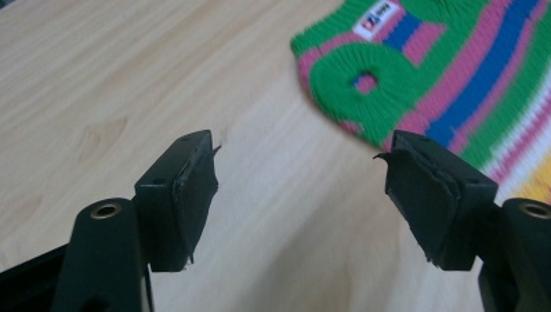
Question: How distant is the sweater near (464, 73) from the point at (356, 22)?
Answer: approximately 7.8 cm

Question: Please determine whether the point at (390, 105) is closer to the camera than the point at (497, 290).
Answer: no

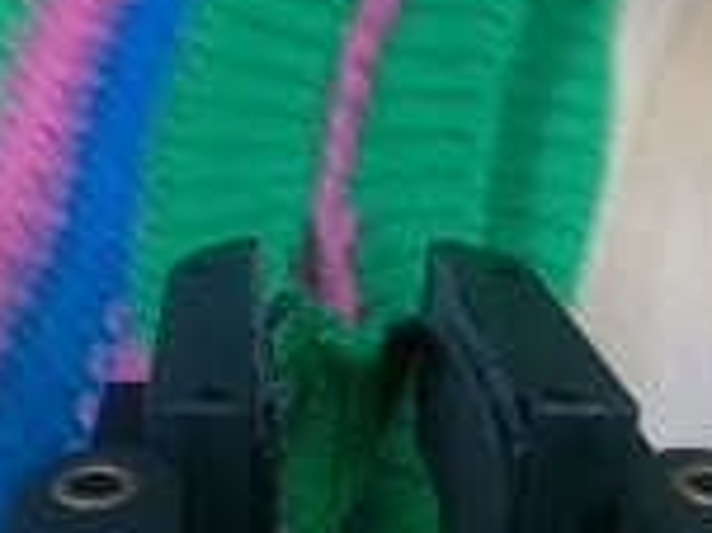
Question: How distant is the point at (662, 82) from the point at (667, 365)?
Answer: approximately 4.2 cm

Question: Please determine whether the point at (662, 82) is closer to the camera than the point at (440, 408).
Answer: no

